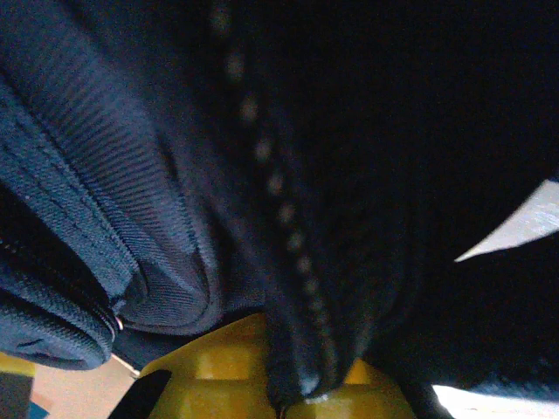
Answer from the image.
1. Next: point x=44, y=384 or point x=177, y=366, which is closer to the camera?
point x=177, y=366
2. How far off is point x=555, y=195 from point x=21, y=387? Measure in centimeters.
28.6
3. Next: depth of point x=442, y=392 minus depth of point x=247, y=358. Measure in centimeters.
9.2
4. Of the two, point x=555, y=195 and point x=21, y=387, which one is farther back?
point x=21, y=387
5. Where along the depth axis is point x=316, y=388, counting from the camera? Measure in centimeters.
6.0
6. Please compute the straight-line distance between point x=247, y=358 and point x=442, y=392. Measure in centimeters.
13.8
